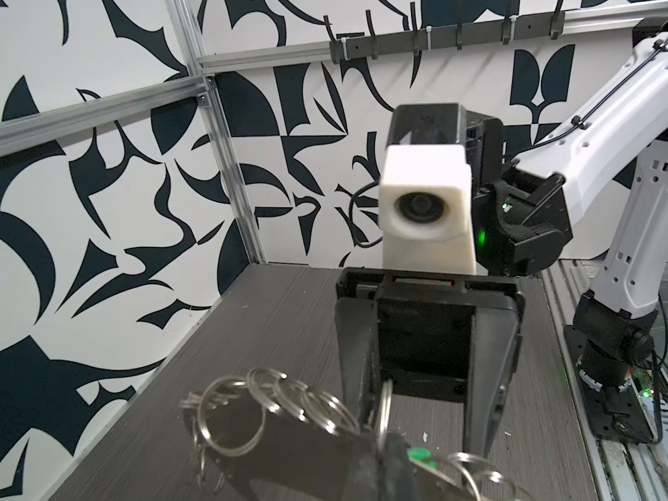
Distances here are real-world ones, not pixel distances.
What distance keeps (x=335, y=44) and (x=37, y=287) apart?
0.598 m

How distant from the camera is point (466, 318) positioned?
166 mm

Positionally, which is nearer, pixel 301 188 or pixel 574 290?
pixel 574 290

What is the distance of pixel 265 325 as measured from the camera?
0.741 meters

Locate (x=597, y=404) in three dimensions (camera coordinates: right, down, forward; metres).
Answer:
(0.372, 0.204, 0.448)

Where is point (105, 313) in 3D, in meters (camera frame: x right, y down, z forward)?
(-0.383, 0.100, 0.641)

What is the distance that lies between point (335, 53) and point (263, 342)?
1.758ft

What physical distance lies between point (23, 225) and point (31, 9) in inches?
10.82

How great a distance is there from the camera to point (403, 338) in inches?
7.28

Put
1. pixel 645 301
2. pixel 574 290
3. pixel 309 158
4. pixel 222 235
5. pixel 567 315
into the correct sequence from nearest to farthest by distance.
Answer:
pixel 645 301 → pixel 567 315 → pixel 574 290 → pixel 309 158 → pixel 222 235

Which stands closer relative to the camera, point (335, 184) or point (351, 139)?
point (351, 139)

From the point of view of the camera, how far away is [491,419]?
142 mm

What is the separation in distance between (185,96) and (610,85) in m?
0.734

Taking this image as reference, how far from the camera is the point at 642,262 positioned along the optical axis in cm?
36.7

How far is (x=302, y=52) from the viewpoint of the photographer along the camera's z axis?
27.46 inches

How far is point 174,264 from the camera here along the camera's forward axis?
77.6 centimetres

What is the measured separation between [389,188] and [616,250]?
1.368 ft

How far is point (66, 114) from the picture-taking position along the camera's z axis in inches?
21.50

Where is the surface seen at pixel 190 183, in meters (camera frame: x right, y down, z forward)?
(-0.309, -0.137, 0.810)

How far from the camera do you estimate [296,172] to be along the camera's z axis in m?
0.858

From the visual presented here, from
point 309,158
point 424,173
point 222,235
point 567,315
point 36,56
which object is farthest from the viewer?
point 222,235

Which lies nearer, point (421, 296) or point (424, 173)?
point (424, 173)

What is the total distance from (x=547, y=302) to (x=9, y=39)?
918 mm
